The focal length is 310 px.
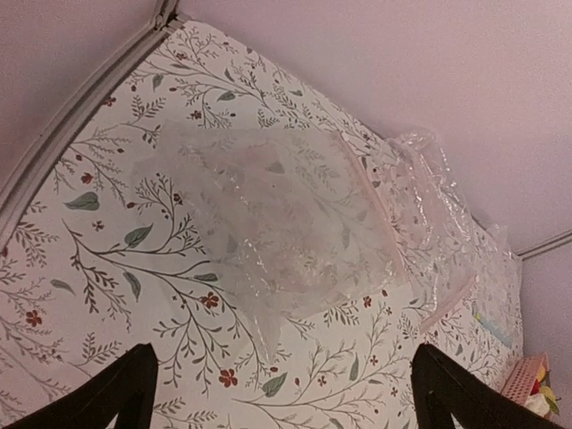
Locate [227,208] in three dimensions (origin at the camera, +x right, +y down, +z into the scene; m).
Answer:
(-0.059, -0.002, 0.322)

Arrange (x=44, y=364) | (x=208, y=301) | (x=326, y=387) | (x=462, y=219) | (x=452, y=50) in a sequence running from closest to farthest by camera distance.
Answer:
(x=44, y=364), (x=208, y=301), (x=326, y=387), (x=452, y=50), (x=462, y=219)

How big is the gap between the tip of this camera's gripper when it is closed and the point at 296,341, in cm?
22.6

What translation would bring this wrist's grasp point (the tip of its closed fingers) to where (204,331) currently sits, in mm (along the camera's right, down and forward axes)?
(-72, 58, 164)

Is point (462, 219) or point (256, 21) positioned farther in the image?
point (462, 219)

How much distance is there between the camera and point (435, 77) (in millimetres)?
447

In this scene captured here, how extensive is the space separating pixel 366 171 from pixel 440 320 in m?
0.286

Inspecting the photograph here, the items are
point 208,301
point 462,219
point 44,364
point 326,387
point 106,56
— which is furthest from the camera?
point 462,219

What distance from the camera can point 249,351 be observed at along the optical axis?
10.71 inches

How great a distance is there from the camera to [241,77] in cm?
41.6

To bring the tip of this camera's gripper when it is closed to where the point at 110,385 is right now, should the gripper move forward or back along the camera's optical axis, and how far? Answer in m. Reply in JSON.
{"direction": "back", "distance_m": 0.029}

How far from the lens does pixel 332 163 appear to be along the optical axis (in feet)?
1.467

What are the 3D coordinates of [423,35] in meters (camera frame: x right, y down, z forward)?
(0.222, -0.277, 0.393)

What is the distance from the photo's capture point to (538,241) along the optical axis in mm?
747

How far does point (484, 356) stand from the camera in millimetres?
498

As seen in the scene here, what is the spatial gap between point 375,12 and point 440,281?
1.522 feet

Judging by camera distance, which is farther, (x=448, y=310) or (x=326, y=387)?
(x=448, y=310)

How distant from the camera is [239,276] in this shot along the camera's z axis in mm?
300

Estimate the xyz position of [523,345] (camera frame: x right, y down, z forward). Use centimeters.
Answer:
(74.2, 41.6, 67.5)

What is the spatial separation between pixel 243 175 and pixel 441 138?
0.430 meters

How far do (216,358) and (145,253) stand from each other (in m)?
0.117

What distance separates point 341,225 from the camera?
40.4 centimetres

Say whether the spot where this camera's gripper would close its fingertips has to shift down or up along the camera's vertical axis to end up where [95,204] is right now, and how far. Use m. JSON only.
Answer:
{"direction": "up", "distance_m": 0.058}

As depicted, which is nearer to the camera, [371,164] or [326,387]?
[326,387]

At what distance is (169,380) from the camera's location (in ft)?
0.729

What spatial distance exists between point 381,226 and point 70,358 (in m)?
0.429

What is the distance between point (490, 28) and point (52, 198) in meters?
0.617
